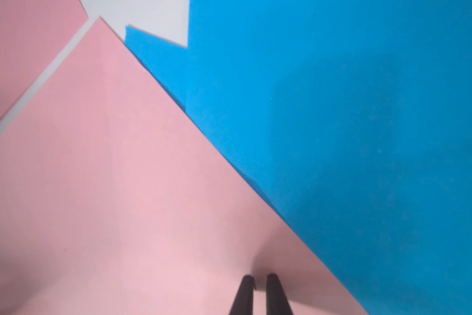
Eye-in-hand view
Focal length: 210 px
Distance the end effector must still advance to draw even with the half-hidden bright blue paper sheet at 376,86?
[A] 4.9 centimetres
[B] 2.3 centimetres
B
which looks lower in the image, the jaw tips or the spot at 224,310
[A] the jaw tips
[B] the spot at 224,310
B
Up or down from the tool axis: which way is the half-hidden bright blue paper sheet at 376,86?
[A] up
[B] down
A
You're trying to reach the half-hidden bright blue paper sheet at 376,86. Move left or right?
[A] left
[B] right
B
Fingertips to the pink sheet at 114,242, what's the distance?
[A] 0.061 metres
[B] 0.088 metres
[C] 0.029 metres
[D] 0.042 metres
B
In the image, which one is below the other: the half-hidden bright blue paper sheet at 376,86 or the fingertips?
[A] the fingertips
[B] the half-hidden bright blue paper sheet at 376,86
A
